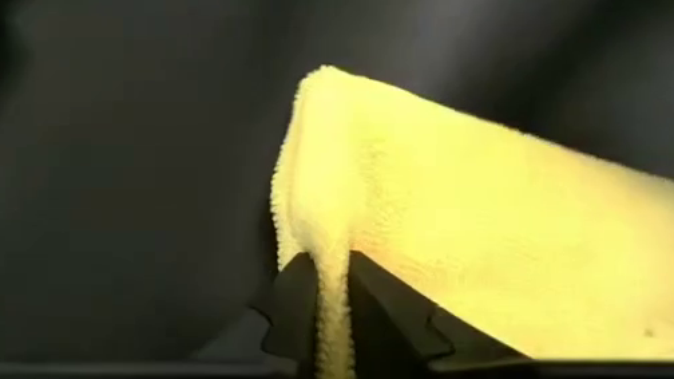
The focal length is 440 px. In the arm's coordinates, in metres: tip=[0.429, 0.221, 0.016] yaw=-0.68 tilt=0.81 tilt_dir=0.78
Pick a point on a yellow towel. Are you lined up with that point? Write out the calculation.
Yellow towel: pixel (548, 240)
Where the gripper would land if lowered vertically: (316, 285)
Error right in the picture: about 0.074 m
Error up in the picture: about 0.016 m
Picture right, in the arm's axes = (cos(yaw), sin(yaw)) = (cos(-0.68), sin(-0.68)) = (0.778, -0.629)
Picture up, in the arm's axes = (-sin(yaw), cos(yaw)) = (0.629, 0.778)
Move = error right * picture right + error up * picture up = 0.074 * (0.778, -0.629) + 0.016 * (0.629, 0.778) = (0.068, -0.034) m
New position = tip + move = (0.429, 0.221) + (0.068, -0.034) = (0.497, 0.187) m
Length of the move = sqrt(0.068^2 + (-0.034)^2) = 0.076 m
Lined up (within 0.02 m)? 0.076 >= 0.02, so no
